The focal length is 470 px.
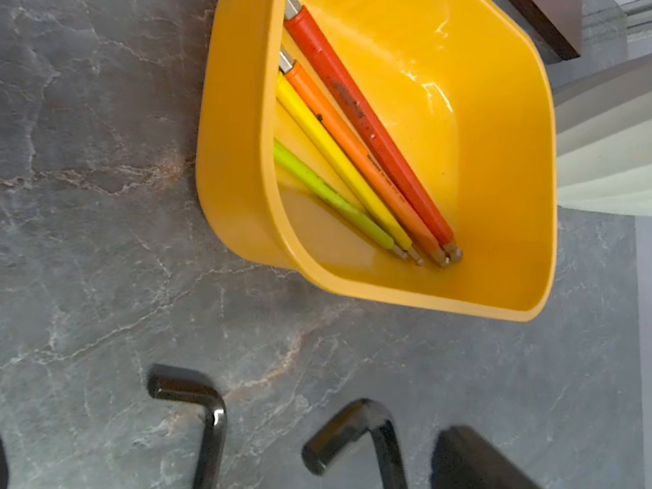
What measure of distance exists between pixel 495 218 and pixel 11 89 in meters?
0.301

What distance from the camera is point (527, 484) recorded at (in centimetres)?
9.3

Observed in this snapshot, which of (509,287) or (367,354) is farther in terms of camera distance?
(509,287)

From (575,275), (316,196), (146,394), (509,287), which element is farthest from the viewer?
(575,275)

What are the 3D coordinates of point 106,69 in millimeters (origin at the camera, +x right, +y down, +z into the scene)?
(-91, -68, 177)

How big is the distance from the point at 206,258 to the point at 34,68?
0.351ft

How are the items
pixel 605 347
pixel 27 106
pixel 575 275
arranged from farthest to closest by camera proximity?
pixel 605 347 > pixel 575 275 > pixel 27 106

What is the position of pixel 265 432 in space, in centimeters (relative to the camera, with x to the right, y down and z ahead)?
(-3.2, 8.5, 24.5)

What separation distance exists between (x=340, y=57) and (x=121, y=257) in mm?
174

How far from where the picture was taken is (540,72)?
0.329m

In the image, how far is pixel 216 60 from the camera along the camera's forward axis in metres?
0.198

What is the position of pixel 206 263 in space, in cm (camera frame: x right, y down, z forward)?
(-5.6, 0.8, 21.7)

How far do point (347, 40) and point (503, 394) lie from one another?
291 millimetres

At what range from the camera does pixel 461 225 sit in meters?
0.365

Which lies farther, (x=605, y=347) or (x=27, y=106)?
(x=605, y=347)

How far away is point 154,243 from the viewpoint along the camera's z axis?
0.646ft

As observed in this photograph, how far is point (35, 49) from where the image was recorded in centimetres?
15.5

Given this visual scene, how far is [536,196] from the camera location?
337 millimetres

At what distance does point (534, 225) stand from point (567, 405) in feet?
0.848

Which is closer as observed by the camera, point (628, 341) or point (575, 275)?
point (575, 275)

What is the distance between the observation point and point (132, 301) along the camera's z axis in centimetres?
18.9

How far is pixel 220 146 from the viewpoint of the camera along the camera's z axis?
0.184 metres

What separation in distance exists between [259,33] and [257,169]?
0.048m
